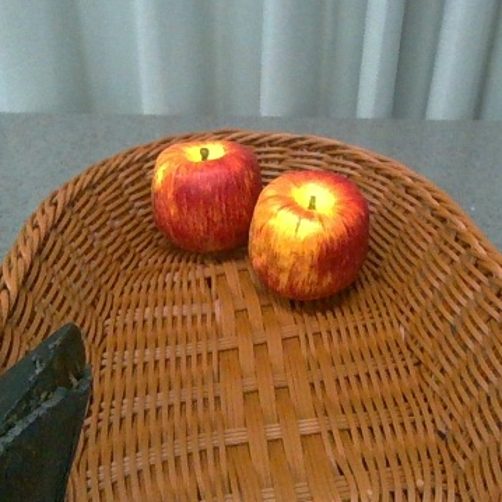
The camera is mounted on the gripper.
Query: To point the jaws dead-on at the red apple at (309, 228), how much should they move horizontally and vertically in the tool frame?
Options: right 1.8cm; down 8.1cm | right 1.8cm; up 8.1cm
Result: right 1.8cm; down 8.1cm
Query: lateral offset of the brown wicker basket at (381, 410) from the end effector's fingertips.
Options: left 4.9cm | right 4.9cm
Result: right 4.9cm
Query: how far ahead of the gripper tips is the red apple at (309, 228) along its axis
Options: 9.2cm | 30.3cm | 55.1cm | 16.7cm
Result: 16.7cm
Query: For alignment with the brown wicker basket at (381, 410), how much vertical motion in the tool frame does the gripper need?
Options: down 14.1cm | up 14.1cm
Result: down 14.1cm
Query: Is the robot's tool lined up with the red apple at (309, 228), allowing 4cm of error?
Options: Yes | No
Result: No
